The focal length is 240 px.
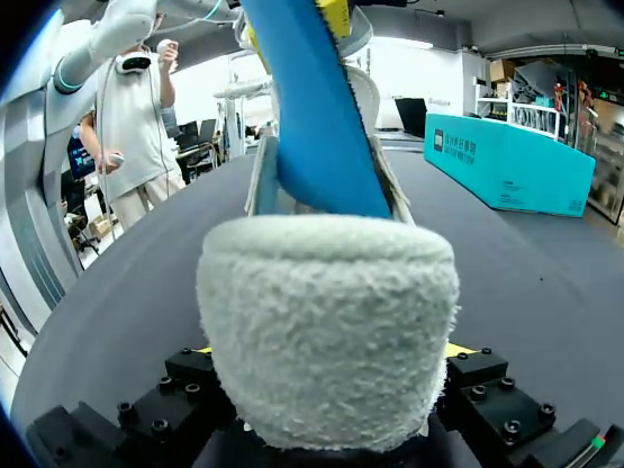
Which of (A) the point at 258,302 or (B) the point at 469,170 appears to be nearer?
(A) the point at 258,302

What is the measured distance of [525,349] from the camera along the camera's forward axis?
9.9cm

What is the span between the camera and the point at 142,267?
243 millimetres

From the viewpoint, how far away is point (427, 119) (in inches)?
21.06

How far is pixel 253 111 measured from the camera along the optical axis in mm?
3733

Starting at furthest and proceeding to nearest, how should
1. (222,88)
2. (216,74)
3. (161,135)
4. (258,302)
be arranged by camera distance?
(216,74) → (222,88) → (161,135) → (258,302)

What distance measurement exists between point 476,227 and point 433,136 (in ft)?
1.225

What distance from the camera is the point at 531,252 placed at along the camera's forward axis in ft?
0.621

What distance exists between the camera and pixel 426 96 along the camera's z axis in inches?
127.98

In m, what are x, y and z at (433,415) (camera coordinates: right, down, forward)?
(0.061, 0.094, 0.084)

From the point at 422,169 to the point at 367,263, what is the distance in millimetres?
547

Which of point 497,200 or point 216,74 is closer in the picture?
point 497,200

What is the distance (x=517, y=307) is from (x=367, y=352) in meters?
0.184

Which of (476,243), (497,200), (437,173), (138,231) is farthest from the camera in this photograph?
(437,173)

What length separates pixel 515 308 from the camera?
0.433 feet

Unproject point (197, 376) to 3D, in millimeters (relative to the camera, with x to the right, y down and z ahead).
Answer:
(-40, 46, 62)

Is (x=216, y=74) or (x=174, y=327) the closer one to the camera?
(x=174, y=327)

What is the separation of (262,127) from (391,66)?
2.474 meters

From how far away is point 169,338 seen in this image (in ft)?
0.488

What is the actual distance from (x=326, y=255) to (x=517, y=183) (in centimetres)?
39.6

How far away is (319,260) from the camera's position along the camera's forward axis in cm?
4.5

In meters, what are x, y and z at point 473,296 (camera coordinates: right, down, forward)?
(0.131, 0.049, 0.155)

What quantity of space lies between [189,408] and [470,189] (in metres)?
0.472
